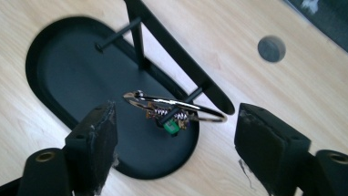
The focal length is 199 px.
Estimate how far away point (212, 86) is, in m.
0.128
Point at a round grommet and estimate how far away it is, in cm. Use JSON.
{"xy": [271, 49], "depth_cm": 34.8}
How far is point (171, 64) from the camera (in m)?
0.339
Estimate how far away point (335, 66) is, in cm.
34.8
